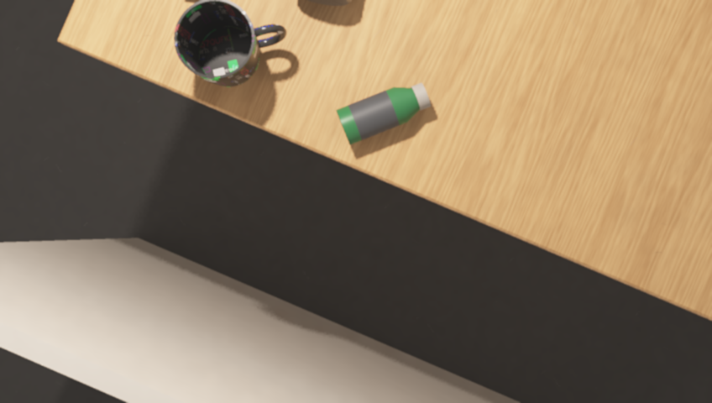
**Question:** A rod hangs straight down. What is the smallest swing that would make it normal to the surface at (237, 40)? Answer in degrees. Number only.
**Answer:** 0

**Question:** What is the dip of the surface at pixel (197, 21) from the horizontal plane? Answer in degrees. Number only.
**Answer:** 86

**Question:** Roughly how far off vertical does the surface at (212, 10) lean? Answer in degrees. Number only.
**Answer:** 3

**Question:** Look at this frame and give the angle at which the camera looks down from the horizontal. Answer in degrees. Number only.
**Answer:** 88

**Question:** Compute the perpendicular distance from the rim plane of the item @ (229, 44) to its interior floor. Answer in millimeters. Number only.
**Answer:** 99

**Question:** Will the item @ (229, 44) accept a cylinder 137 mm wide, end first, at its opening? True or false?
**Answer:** false

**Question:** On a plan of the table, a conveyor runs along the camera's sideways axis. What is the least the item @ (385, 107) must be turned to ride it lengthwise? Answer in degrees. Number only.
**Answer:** 22

